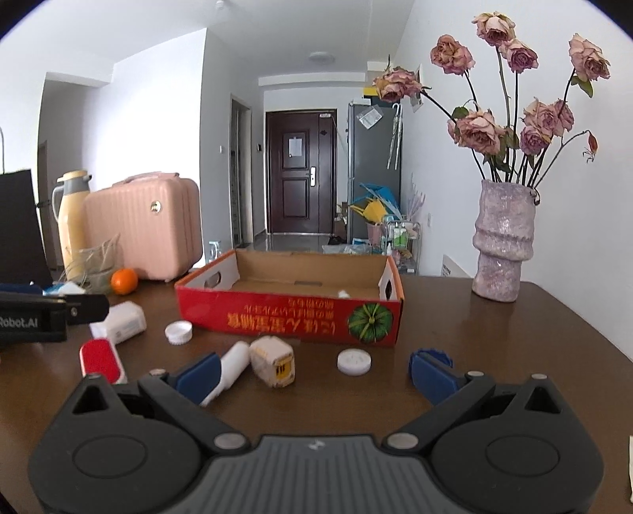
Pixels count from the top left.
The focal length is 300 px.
> From which side of the photo should a sideways-moving cover start so that the white spray bottle at column 232, row 368 stays visible longer than the red brush at column 101, row 358, right or left?
left
> Does the white round lid at column 354, row 362 sit sideways between the red brush at column 101, row 358 and the image's right edge?
yes
